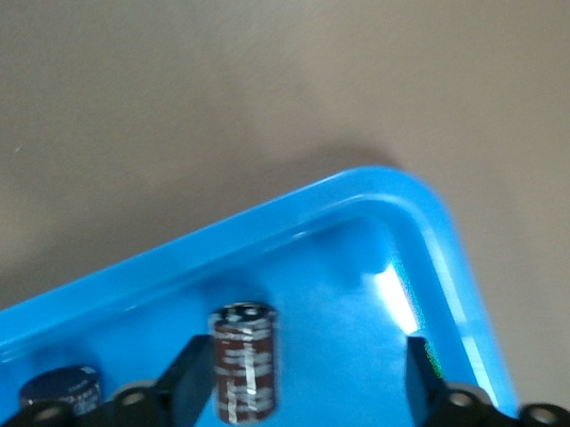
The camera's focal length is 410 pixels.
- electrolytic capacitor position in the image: (x=245, y=363)
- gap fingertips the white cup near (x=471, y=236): not found
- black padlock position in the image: not visible
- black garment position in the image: not in view
